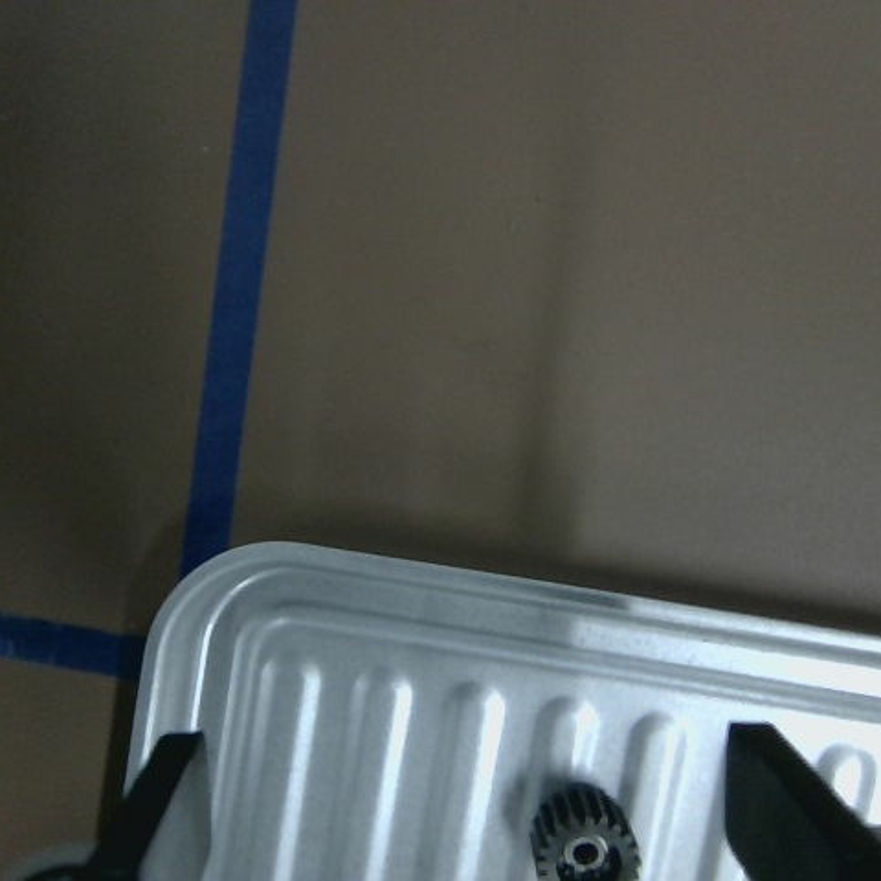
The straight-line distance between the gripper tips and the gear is 1.7 in.
